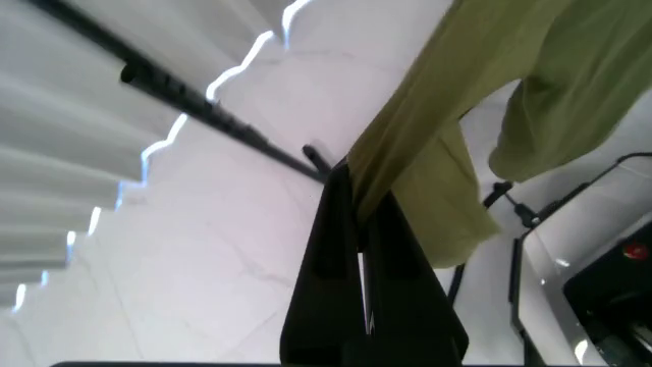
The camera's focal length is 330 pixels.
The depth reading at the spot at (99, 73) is ninety-seven centimetres.
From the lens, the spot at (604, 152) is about eighty centimetres away.
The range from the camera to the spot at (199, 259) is one hundred sixteen centimetres.
